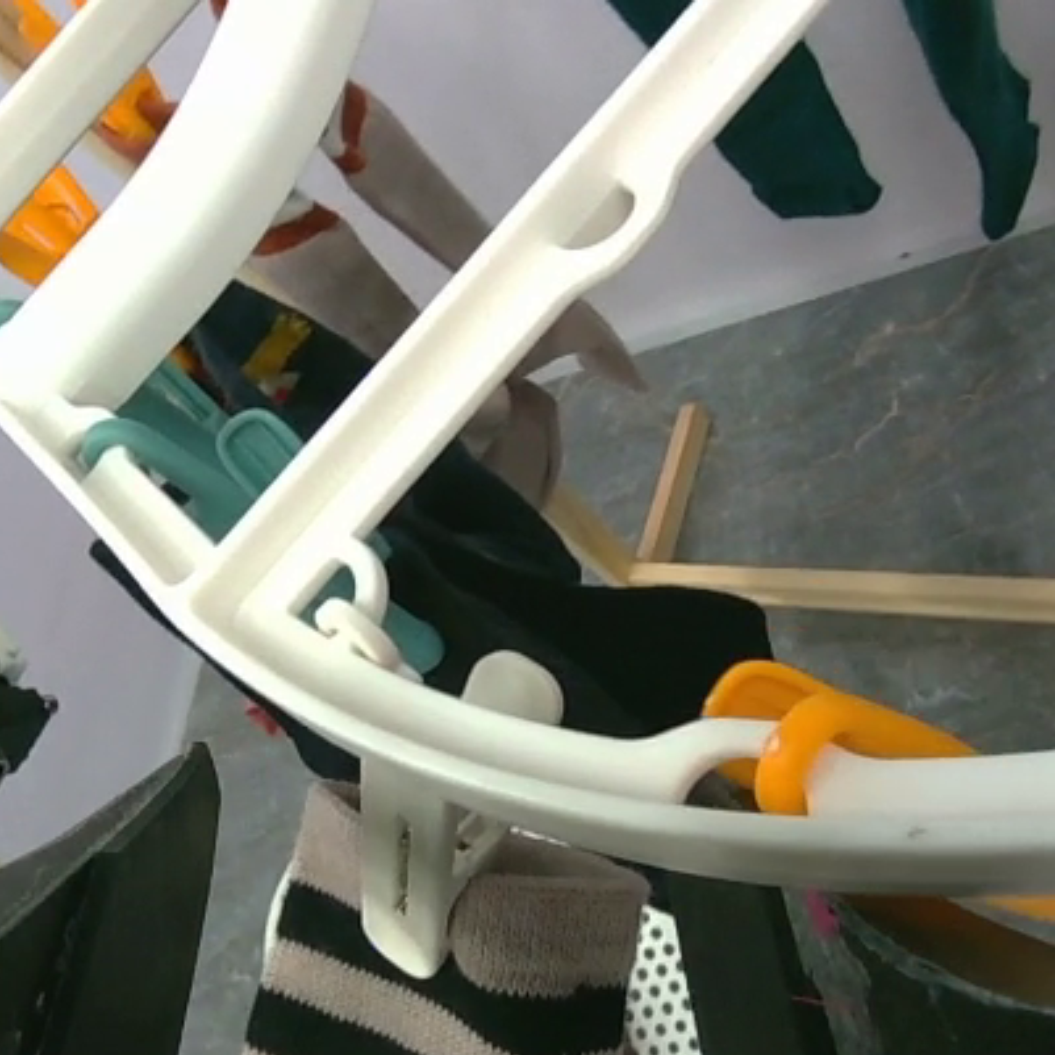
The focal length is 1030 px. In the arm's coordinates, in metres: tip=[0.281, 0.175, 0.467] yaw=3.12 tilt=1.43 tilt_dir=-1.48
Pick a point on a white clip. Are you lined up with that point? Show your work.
White clip: pixel (419, 882)
Where the gripper would land if lowered vertically: (436, 776)
Error right in the picture ≈ -0.006 m
Error up in the picture ≈ -0.013 m
Picture right, in the arm's axes = (cos(yaw), sin(yaw)) = (cos(3.12), sin(3.12)) = (-1.000, 0.022)
Picture up, in the arm's axes = (-sin(yaw), cos(yaw)) = (-0.022, -1.000)
Move = error right · picture right + error up · picture up = -0.006 · (-1.000, 0.022) + (-0.013) · (-0.022, -1.000) = (0.006, 0.013) m
New position = tip + move = (0.281, 0.175) + (0.006, 0.013) = (0.287, 0.188) m
Distance to move = √(0.006² + 0.013²) = 0.014 m
Lined up (within 0.02 m)? 0.014 < 0.02, so yes
